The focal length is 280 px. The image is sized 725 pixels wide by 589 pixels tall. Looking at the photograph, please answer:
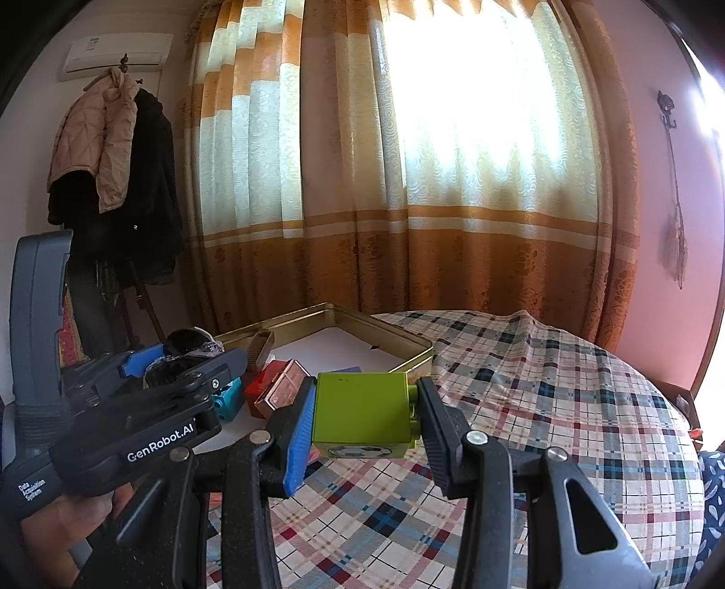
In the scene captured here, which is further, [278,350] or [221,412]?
[278,350]

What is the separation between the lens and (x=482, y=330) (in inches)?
16.01

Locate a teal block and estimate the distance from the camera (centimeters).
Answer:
(229, 401), 23.4 centimeters

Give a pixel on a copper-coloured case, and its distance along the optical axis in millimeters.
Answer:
(283,392), 234 millimeters

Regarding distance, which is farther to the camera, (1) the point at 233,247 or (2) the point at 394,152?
(1) the point at 233,247

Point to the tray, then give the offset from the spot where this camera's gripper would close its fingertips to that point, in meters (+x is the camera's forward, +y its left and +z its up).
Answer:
[408,342], offset (0.193, -0.049, 0.001)

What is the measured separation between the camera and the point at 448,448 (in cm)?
7.1

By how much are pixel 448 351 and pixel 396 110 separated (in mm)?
671

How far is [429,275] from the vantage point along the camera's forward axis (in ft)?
2.44

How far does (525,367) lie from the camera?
308 millimetres

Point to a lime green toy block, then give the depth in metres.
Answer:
[360, 415], 0.102 metres

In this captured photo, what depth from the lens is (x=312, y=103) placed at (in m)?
0.65

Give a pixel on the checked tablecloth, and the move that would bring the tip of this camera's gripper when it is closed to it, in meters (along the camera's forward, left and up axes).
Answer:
(544, 385), offset (0.138, -0.206, -0.049)

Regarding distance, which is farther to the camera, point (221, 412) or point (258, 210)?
point (258, 210)

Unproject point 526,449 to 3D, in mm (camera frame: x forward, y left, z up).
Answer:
(192, -140, -120)

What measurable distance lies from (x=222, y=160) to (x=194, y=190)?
30.9 centimetres

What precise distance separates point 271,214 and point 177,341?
0.96 metres

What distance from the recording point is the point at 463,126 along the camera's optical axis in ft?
1.84

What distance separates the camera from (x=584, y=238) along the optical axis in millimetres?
484

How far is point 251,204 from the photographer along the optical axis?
39.61 inches

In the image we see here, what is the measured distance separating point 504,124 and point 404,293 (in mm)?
553

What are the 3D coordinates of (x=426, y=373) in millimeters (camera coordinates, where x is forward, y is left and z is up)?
(285, -64, -65)
